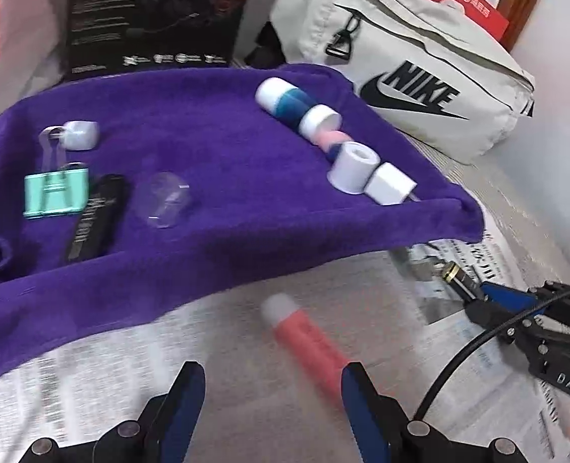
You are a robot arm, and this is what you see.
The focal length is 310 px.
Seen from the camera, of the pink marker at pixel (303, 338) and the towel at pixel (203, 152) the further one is the towel.
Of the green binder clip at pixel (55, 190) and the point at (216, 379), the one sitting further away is the green binder clip at pixel (55, 190).
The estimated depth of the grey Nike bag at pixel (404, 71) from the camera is 314 millimetres.
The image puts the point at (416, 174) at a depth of 257 millimetres.
